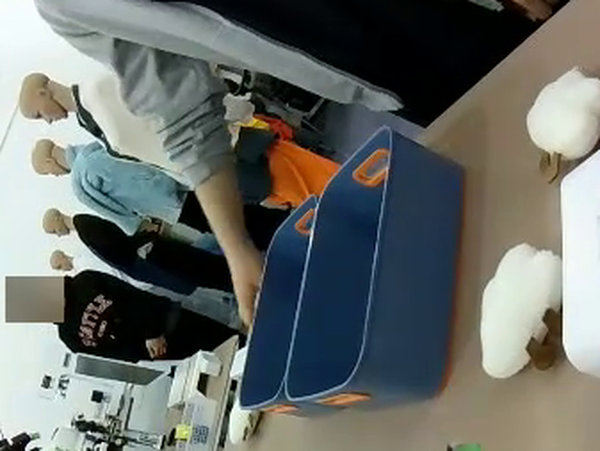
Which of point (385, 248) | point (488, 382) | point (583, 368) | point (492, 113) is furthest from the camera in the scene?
point (492, 113)

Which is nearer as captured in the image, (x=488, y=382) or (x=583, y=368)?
(x=583, y=368)

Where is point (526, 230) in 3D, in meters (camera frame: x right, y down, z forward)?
(0.197, 0.002, 0.540)

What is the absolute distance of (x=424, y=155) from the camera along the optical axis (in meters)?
0.647

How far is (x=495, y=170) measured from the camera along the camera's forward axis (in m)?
0.616

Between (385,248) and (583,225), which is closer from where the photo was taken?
(583,225)

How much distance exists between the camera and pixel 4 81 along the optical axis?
4.667 metres

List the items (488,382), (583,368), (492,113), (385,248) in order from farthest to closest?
(492,113) → (385,248) → (488,382) → (583,368)

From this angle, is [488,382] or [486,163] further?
[486,163]

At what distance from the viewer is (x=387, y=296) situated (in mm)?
571

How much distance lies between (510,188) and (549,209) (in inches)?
2.88

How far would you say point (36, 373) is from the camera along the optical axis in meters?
4.245

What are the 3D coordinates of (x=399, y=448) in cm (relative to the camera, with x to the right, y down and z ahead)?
(10.3, 22.1, 61.8)

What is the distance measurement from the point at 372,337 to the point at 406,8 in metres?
0.418

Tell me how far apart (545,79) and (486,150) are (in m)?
0.103

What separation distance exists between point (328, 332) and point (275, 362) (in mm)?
194

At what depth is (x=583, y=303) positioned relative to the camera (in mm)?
345

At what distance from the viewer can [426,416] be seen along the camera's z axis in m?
0.593

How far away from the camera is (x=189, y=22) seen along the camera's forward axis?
76.3cm

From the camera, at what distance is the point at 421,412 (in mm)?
603

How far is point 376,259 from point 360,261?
0.218m

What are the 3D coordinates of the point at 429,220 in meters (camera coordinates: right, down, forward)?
(0.127, -0.006, 0.624)

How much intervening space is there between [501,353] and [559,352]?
0.045 m
